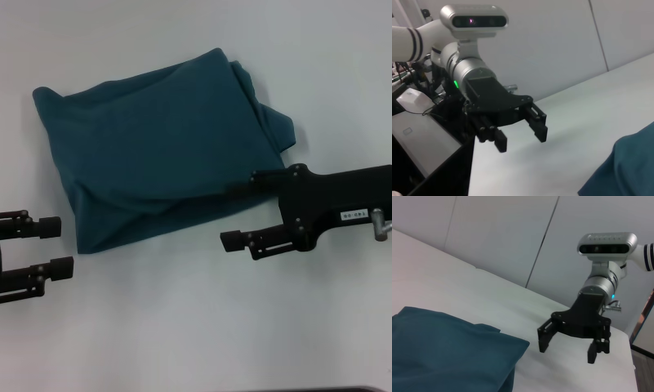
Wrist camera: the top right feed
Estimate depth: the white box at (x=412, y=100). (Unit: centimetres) 163.6
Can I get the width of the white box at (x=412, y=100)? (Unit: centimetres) 16.1
